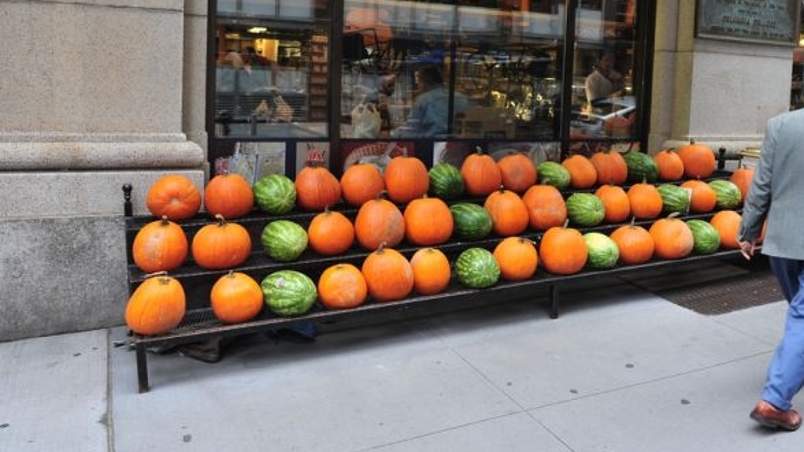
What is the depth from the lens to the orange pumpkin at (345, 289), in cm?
443.8
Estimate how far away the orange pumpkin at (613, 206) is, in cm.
602.7
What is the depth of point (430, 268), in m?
4.758
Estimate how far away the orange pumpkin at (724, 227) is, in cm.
626.2
